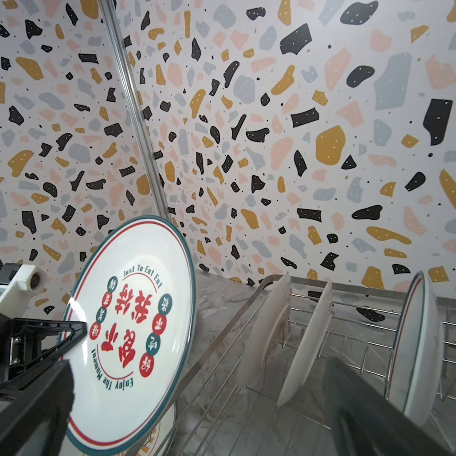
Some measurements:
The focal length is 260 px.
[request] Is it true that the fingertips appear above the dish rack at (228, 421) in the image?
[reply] Yes.
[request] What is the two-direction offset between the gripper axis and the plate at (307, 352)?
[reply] In gripper coordinates, pointing the fingers straight at the plate at (307, 352) calls for a shift of 130 millimetres right and 172 millimetres down.
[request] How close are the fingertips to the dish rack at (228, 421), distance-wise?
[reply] The dish rack at (228, 421) lies roughly 384 millimetres from the fingertips.
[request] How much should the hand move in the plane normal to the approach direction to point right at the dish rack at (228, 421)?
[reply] To center the dish rack at (228, 421) on the tool axis, the gripper moves 49 millimetres right and 344 millimetres down.
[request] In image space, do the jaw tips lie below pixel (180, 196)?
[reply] Yes.
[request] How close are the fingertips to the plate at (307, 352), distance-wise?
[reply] The plate at (307, 352) lies roughly 258 millimetres from the fingertips.
